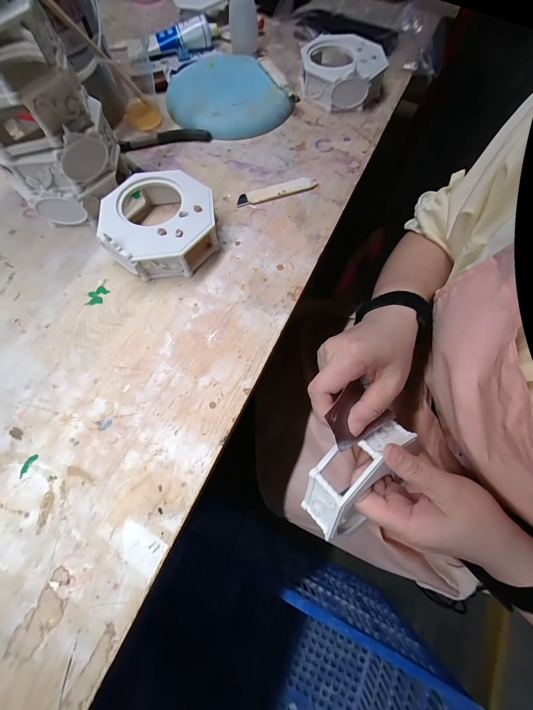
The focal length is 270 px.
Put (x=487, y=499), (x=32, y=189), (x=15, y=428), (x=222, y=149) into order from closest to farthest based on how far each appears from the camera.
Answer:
(x=487, y=499), (x=15, y=428), (x=32, y=189), (x=222, y=149)

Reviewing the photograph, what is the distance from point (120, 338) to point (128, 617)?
219 mm

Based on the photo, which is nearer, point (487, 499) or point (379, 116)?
point (487, 499)

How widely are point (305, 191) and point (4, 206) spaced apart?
37.0 cm

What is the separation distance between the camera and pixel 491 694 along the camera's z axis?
0.774 metres

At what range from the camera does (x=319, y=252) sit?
0.299 metres

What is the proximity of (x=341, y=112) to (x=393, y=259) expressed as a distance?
0.251 m

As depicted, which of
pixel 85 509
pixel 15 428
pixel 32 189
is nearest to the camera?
pixel 85 509

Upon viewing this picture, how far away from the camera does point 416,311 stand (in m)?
0.241

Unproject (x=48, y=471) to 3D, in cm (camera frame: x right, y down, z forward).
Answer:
(-17.8, 9.6, 21.8)

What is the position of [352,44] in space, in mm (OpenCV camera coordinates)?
(121, -439, 376)

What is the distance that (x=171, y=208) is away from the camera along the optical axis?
325 millimetres

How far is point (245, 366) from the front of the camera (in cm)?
25.2

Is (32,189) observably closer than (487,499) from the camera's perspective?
No

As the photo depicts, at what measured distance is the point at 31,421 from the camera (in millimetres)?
232

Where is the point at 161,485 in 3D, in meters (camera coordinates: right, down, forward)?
(-0.085, 0.105, 0.215)

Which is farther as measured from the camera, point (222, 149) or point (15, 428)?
point (222, 149)

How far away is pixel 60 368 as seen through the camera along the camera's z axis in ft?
0.820

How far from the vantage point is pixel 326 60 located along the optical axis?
1.362 ft

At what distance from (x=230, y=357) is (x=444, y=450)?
255 millimetres

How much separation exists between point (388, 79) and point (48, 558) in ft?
2.322

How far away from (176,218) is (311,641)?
45.69 inches

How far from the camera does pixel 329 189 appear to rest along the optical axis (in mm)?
335
